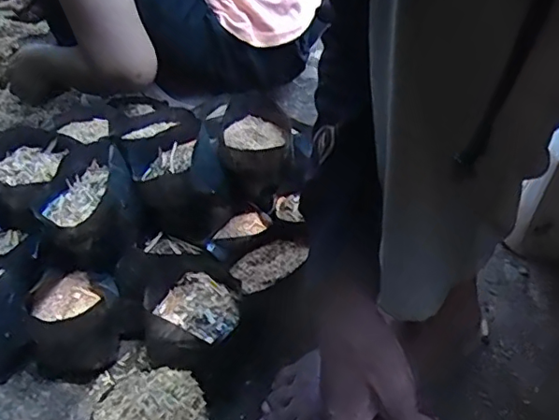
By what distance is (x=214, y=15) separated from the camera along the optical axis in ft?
2.587

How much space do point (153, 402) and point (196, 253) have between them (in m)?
0.185

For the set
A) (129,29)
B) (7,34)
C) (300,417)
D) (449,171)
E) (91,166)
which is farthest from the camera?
(7,34)

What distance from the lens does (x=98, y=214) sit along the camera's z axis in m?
0.505

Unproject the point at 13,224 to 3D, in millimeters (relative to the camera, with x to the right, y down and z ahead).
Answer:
(-294, 16, 602)

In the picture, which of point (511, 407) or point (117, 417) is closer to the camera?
point (117, 417)

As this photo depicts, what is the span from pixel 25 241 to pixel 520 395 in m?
0.511

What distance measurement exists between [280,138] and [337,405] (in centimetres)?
31.3

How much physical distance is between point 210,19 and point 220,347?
1.644ft

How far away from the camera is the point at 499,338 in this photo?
1.954 ft

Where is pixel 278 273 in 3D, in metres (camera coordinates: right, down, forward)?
(-0.002, 0.063, 0.562)

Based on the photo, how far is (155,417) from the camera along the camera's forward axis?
0.404 m

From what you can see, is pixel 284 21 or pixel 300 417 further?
pixel 284 21

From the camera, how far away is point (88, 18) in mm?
679

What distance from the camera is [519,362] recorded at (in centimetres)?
57.1

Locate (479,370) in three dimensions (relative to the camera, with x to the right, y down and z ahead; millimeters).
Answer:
(191, 154, 558)

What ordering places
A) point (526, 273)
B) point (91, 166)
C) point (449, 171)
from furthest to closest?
point (526, 273) > point (91, 166) > point (449, 171)

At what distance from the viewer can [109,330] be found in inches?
21.37

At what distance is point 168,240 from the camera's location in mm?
578

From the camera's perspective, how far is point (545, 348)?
0.581m

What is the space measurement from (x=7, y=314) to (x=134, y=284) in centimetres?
11.9

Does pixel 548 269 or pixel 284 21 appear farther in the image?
pixel 284 21

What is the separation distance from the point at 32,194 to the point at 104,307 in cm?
13.4
